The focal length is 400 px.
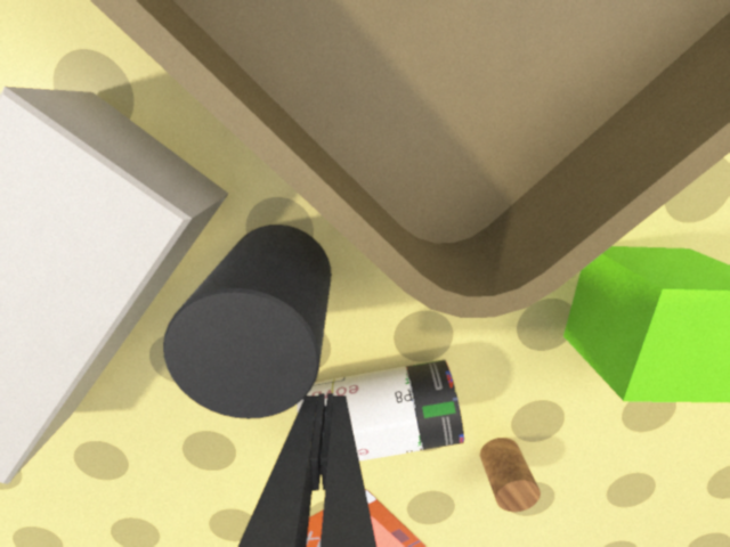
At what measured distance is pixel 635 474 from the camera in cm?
20.4

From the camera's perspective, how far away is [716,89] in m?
0.103

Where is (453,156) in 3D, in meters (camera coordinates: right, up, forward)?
(0.031, 0.041, 0.139)

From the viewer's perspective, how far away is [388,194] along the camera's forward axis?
14.3 centimetres

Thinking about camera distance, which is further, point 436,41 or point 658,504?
point 658,504

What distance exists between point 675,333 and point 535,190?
6.2 centimetres

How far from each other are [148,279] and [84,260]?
1.7 centimetres

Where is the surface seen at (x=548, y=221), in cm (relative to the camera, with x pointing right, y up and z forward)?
(5.5, 1.6, 12.0)

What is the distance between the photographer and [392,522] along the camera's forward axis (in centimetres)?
21.2

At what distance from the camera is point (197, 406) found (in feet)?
0.592

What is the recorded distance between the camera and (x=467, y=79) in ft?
0.425

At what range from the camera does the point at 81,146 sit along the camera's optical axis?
102 millimetres

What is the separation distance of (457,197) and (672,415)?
0.154m

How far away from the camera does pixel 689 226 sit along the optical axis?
6.05 inches

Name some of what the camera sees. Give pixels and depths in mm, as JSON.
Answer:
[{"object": "cylinder", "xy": [253, 326], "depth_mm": 99}, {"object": "block", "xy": [79, 250], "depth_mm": 112}, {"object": "battery", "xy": [399, 408], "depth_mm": 148}]

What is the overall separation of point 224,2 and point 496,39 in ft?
0.277

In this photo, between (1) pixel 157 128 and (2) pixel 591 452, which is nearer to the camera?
(1) pixel 157 128

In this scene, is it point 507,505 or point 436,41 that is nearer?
point 436,41
